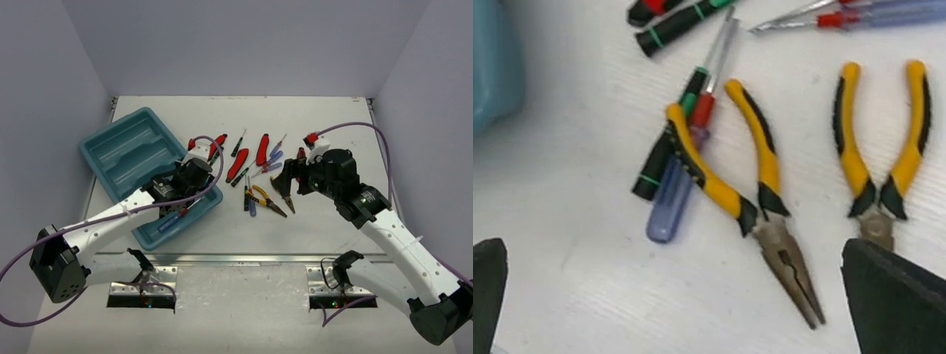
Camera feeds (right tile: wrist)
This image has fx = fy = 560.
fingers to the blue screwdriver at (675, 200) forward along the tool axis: 15.1 cm
